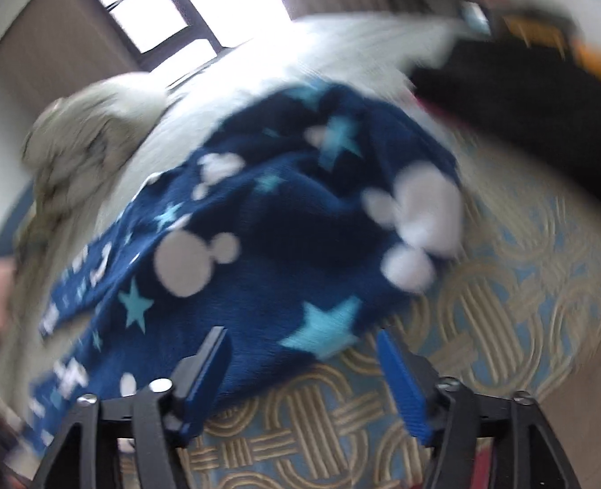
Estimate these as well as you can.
- Give the depth of pixel (215, 485) relative to the camera.
- Around 13.7 centimetres.
- Does the camera see pixel (281, 341) from a shorter distance than pixel (207, 172)?
- Yes.
- What is the depth value of pixel (104, 94)?
- Around 71.1 centimetres.
- In this photo, does pixel (536, 274) lie less than 26 centimetres from the point the shot was taken from?
- Yes.
- camera to pixel (304, 256) distance pls
- Around 20.6 centimetres.
- is pixel (407, 159) closer than 40 centimetres to the camera
- Yes.
